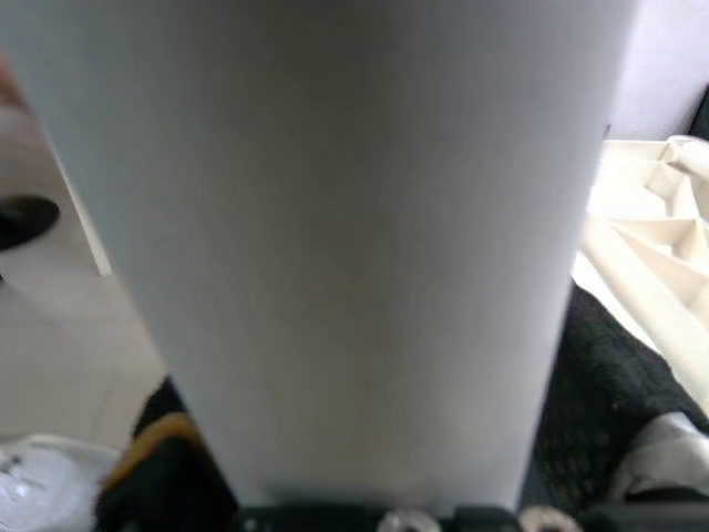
From the lens, the surface at (x=615, y=379) is about 6cm away.
Comparing the surface at (x=624, y=374) and the surface at (x=543, y=72), the smaller distance from the camera belongs to the surface at (x=543, y=72).
As the crow flies, the surface at (x=372, y=441) to the surface at (x=615, y=379) is 3cm.
The distance between the camera and the surface at (x=237, y=159) comes out to 4cm.
The direct distance between the surface at (x=543, y=72) and the surface at (x=318, y=326) works out to 3cm.
The scene depth at the surface at (x=392, y=310) is 5cm.
Along the camera's viewing axis, the surface at (x=372, y=441) is 6cm out.
